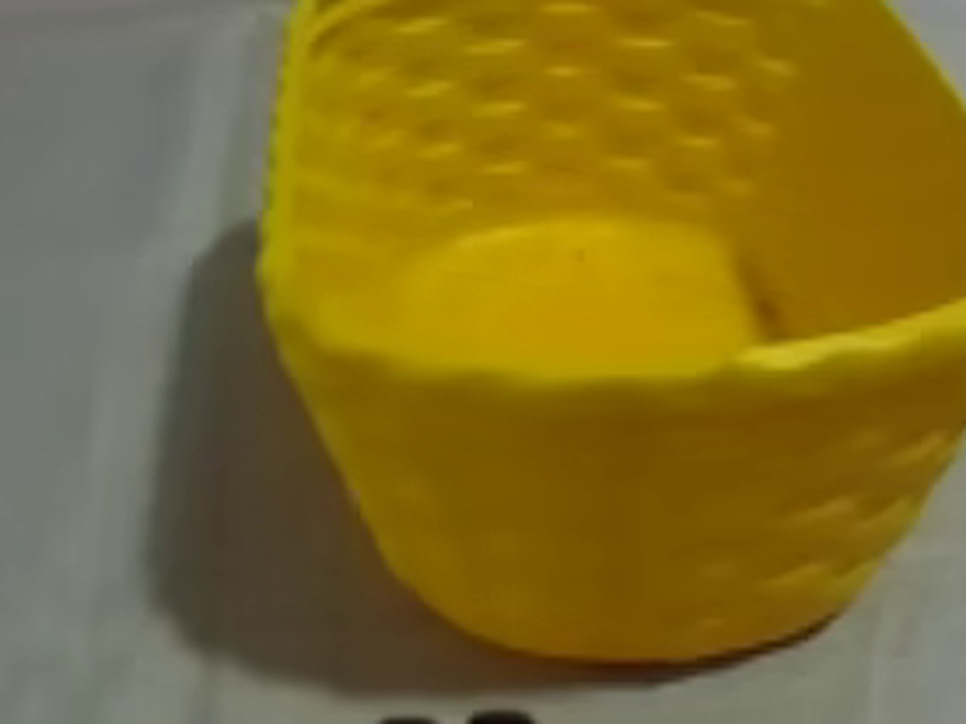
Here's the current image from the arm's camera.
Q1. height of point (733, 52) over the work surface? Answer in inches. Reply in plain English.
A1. Its height is 2.8 in.

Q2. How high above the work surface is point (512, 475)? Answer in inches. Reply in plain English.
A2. It's 3.1 in up.

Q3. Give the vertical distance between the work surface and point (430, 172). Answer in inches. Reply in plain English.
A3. Its height is 1.2 in.

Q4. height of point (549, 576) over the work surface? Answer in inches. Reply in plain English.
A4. Its height is 1.7 in.

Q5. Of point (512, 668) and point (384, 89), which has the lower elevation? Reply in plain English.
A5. It's point (512, 668).

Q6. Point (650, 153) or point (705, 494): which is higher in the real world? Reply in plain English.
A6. It's point (705, 494).

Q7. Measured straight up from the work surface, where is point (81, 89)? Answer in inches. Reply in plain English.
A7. It's 0.0 in up.

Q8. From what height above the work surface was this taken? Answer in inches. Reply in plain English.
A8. The camera is at 11.1 in.

